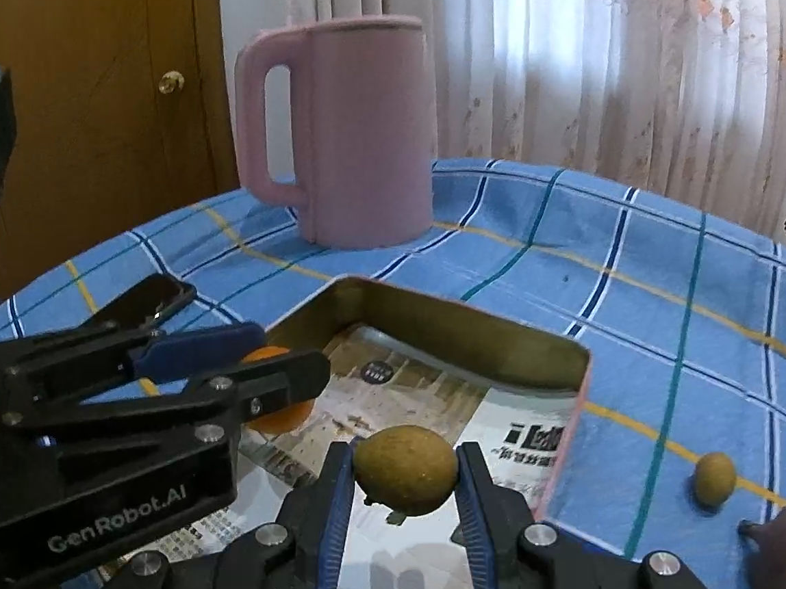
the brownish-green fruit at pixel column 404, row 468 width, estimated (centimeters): 2.9
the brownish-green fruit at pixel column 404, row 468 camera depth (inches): 4.1
